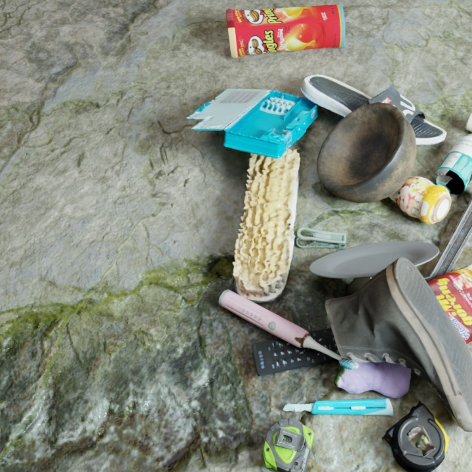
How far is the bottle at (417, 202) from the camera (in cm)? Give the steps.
Edges: (399, 189), (448, 211)
Real span parallel to the image plane ≈ 8.4 cm
Span in pixels = √((448 − 399)² + (211 − 189)²) = 54 px
Focal length ≈ 600 px
Depth = focal length × real span ÷ span in pixels = 600 × 8.4 ÷ 54 = 93.3 cm
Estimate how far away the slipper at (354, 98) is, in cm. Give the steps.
Edges: (303, 79), (447, 133)
Real span parallel to the image plane ≈ 26.0 cm
Span in pixels = √((447 − 303)² + (133 − 79)²) = 154 px
Depth = focal length × real span ÷ span in pixels = 600 × 26.0 ÷ 154 = 101.3 cm
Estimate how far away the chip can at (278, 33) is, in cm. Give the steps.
Edges: (228, 33), (344, 22)
Real span parallel to the image plane ≈ 21.9 cm
Span in pixels = √((344 − 228)² + (33 − 22)²) = 117 px
Depth = focal length × real span ÷ span in pixels = 600 × 21.9 ÷ 117 = 112.3 cm
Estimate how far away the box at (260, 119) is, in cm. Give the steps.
Edges: (194, 111), (304, 134)
Real span parallel to the image plane ≈ 18.2 cm
Span in pixels = √((304 − 194)² + (134 − 111)²) = 112 px
Depth = focal length × real span ÷ span in pixels = 600 × 18.2 ÷ 112 = 97.5 cm
